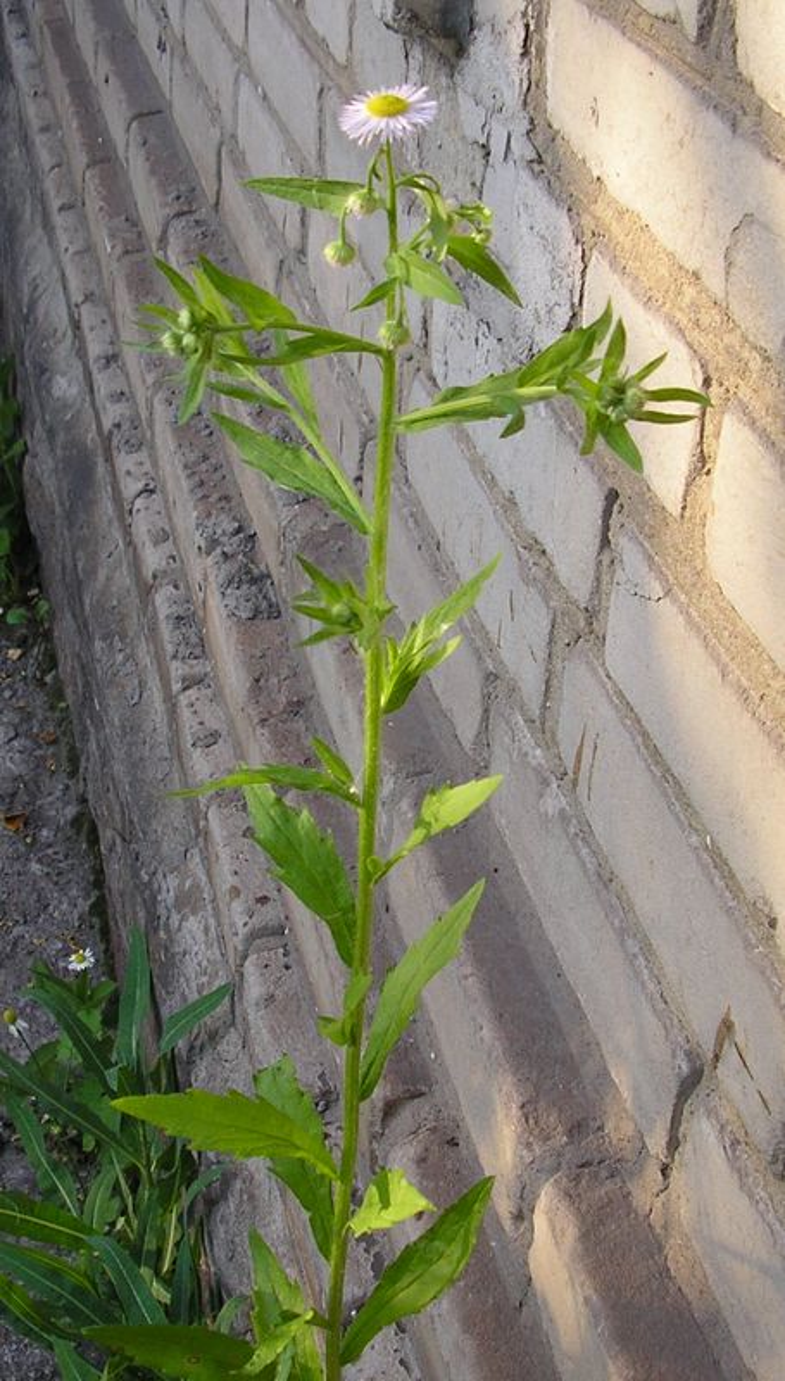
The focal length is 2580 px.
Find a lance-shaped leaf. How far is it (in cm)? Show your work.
Position in the image: (228, 1124)
Edges: (118, 1098), (330, 1155)
Size in pixels = √((330 − 118)² + (1155 − 1098)²) = 220 px
Real size ≈ 5.7 cm
Depth = focal length × real size / size in pixels = 2580 × 5.7 / 220 = 66.8 cm
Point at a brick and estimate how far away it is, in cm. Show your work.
Position in the image: (589, 934)
Edges: (492, 706), (665, 1155)
Size in pixels = √((665 − 492)² + (1155 − 706)²) = 481 px
Real size ≈ 14.1 cm
Depth = focal length × real size / size in pixels = 2580 × 14.1 / 481 = 75.6 cm
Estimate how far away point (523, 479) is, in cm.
77.7
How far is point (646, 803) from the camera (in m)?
0.703
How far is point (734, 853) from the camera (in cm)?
65.1
